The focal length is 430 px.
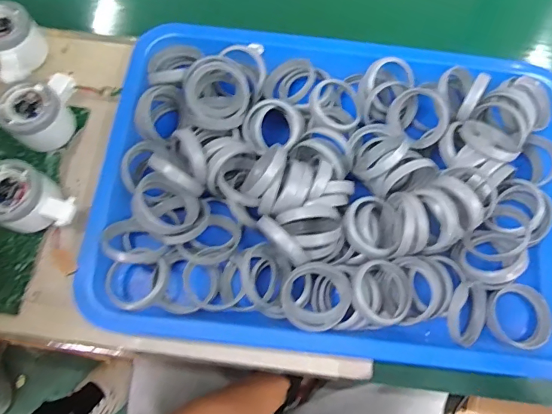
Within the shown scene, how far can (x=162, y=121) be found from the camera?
48.1 centimetres

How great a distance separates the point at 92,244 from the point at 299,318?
0.204m

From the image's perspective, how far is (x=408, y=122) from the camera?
0.472 metres

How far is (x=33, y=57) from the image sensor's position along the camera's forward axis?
1.634 ft

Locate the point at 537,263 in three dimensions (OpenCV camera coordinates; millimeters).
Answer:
(269, 58, 433)

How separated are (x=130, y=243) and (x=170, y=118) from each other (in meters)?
0.147

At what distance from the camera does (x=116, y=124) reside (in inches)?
17.61

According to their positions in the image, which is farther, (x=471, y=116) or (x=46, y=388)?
(x=46, y=388)

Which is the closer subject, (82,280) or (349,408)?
(82,280)

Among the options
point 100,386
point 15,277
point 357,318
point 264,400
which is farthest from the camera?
point 100,386

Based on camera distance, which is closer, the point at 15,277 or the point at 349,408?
the point at 15,277

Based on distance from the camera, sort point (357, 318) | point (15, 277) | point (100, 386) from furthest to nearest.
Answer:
1. point (100, 386)
2. point (15, 277)
3. point (357, 318)

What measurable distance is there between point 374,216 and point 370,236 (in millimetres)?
23

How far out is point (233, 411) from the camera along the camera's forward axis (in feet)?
1.485

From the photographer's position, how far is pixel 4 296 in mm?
429

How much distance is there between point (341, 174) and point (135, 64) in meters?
0.253

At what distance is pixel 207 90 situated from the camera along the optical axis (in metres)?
0.476

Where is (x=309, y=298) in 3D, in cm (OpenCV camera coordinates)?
(3.2, 8.8, 41.2)

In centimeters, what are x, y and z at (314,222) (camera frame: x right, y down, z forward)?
(3.7, 1.5, 41.4)

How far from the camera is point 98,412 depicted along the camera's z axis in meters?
1.023

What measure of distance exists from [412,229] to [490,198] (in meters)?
0.087

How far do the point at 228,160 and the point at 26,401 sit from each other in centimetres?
104.3

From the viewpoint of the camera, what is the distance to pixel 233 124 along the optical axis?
1.453 feet
